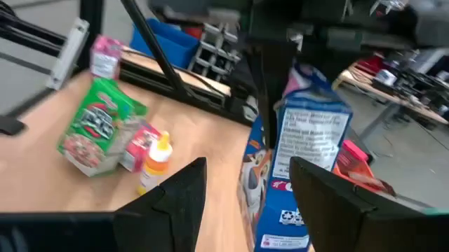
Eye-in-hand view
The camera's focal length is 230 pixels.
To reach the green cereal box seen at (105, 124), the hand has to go left.
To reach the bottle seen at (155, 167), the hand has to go left.
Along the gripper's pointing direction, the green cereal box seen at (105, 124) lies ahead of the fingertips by 19.1 centimeters.
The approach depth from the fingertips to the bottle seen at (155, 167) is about 16.3 centimeters.
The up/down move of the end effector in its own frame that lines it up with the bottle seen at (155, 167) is 9.8 centimeters down.
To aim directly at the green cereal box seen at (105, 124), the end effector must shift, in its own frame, down.
